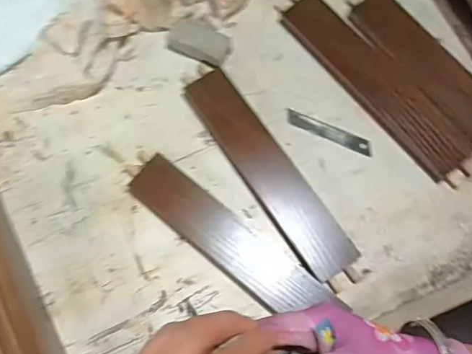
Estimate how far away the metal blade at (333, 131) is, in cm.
48.6
